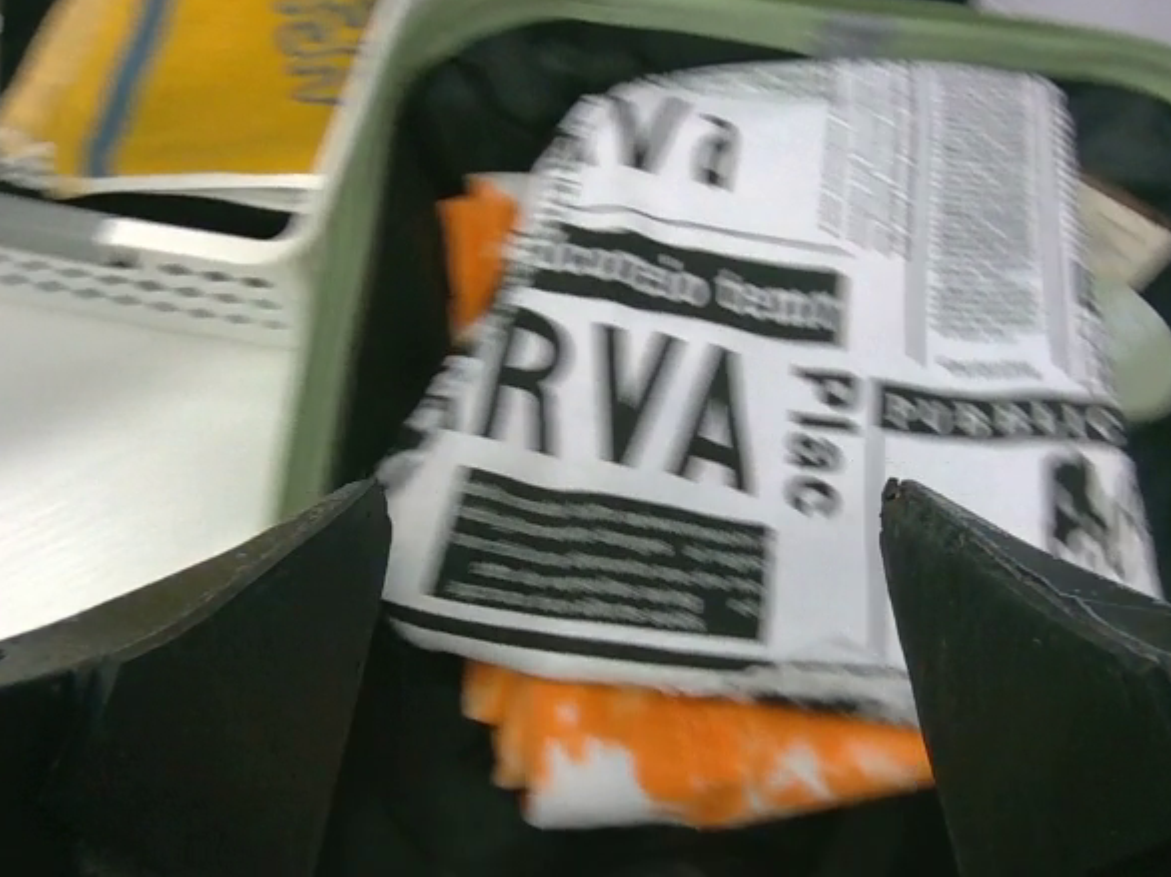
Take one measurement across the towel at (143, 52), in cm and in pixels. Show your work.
Actual size ≈ 13.2 cm
Endpoints: (31, 47), (350, 64)
Apparent size = √((350 - 31)² + (64 - 47)²) = 319 px
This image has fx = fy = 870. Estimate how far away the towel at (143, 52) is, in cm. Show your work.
Distance from the camera = focal length × actual size / apparent size = 870 × 13.2 / 319 = 36.0 cm
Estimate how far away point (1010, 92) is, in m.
0.353
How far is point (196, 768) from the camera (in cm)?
8.5
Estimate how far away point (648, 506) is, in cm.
27.1
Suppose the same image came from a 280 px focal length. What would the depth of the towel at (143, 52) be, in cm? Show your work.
Distance from the camera = focal length × actual size / apparent size = 280 × 13.2 / 319 = 11.6 cm
